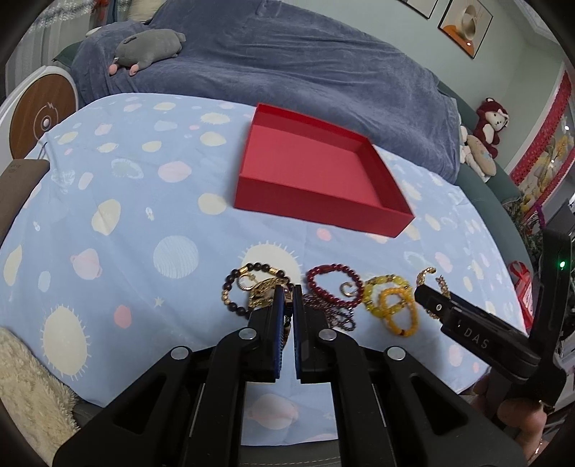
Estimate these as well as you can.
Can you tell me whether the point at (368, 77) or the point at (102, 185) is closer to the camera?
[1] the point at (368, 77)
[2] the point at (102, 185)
[2] the point at (102, 185)
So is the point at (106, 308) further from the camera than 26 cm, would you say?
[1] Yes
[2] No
[2] No
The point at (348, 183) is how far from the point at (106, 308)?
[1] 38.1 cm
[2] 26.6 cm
[1] 38.1 cm
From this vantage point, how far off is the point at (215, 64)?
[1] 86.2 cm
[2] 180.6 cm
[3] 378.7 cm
[1] 86.2 cm
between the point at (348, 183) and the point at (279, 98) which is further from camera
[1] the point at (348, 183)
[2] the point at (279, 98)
[2] the point at (279, 98)
